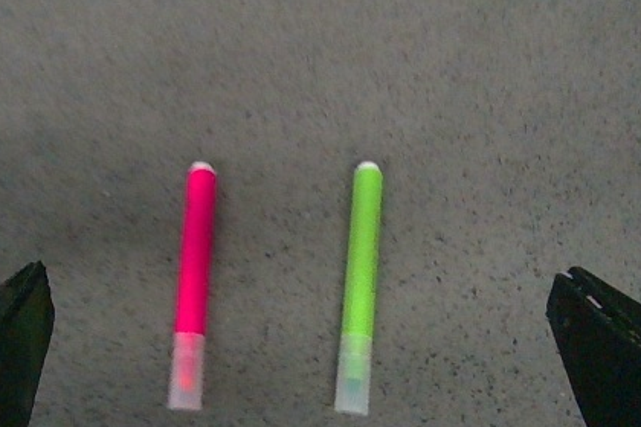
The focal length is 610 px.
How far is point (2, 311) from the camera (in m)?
0.084
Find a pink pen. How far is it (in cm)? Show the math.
Location: (200, 185)
Endpoints: (183, 409), (204, 163)
Apparent size = sqrt((204 - 183)^2 + (409 - 163)^2) = 247 px
Actual size: about 13.5 cm
Distance = focal length * actual size / apparent size = 610 * 13.5 / 247 = 33.3 cm
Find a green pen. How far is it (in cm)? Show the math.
Location: (367, 194)
Endpoints: (351, 412), (366, 162)
Apparent size = sqrt((366 - 351)^2 + (412 - 162)^2) = 250 px
Actual size: about 13.2 cm
Distance = focal length * actual size / apparent size = 610 * 13.2 / 250 = 32.2 cm
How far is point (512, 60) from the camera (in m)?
0.386
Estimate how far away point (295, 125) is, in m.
0.377
